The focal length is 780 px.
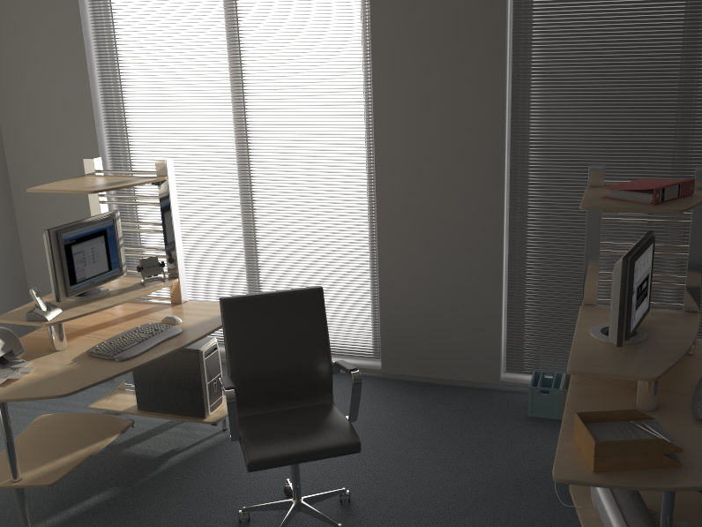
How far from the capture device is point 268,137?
5131 millimetres

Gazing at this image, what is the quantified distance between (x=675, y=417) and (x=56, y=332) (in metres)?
2.88

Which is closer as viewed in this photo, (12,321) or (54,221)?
(12,321)

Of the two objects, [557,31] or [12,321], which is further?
[557,31]

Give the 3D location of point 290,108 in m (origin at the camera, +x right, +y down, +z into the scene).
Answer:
(-0.38, -0.99, 5.03)

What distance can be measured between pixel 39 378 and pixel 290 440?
4.00 feet

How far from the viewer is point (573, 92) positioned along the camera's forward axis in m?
4.44

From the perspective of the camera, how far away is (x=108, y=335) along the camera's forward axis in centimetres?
413

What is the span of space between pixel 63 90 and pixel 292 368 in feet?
9.84

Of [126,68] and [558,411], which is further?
[126,68]

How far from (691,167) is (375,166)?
1844mm

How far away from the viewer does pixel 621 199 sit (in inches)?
130

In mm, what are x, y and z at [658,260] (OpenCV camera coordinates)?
(1803, -16, 4512)

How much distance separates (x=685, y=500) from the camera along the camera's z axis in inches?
125

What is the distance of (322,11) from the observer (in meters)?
4.92

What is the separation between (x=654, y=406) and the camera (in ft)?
9.86

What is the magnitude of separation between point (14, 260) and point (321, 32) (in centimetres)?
288

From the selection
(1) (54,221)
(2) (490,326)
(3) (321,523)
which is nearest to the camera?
(3) (321,523)

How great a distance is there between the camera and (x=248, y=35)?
5126 mm

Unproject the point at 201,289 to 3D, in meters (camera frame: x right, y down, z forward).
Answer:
(-1.06, 0.18, 5.63)

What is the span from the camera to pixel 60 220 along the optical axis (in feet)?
19.0

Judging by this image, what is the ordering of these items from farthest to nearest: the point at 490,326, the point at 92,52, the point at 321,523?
1. the point at 92,52
2. the point at 490,326
3. the point at 321,523

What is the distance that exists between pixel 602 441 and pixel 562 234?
2273 millimetres
